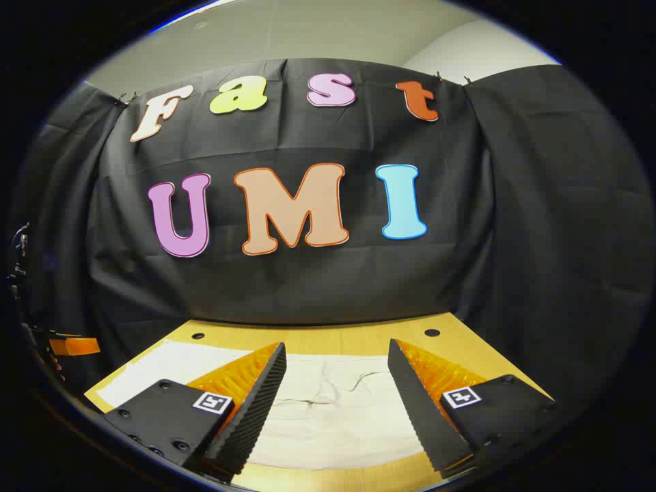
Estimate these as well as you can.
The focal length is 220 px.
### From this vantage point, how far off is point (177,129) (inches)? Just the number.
23.5

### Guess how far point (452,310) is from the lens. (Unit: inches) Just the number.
31.7

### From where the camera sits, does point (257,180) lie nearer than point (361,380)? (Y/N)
N

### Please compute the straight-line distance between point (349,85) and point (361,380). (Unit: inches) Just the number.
48.2

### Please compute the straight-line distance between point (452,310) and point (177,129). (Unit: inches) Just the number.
55.8

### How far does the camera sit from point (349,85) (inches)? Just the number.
29.0

